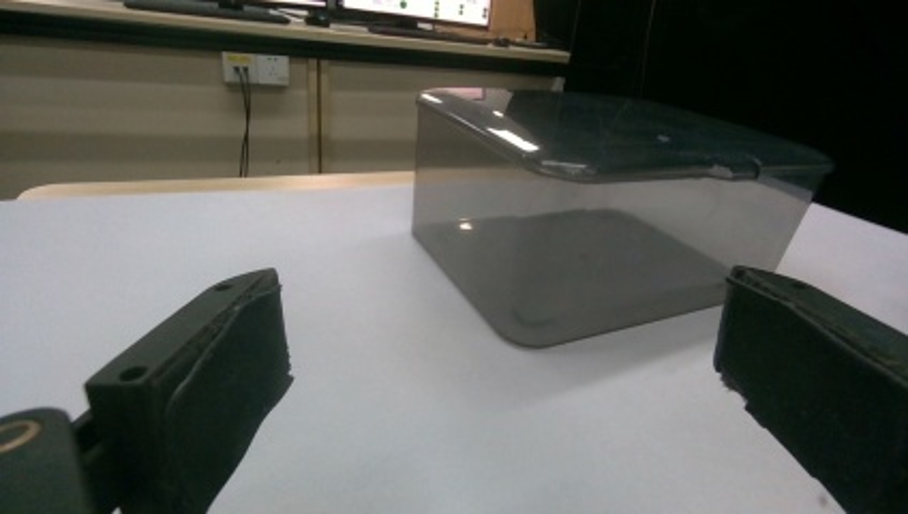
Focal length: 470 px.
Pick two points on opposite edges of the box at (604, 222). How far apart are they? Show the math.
Real size ≈ 25.2 cm
Edges: (415, 213), (793, 232)
Apparent size = √((793 − 415)² + (232 − 213)²) = 378 px
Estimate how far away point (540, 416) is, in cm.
20.8
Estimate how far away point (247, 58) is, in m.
1.25
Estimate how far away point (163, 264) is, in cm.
28.1
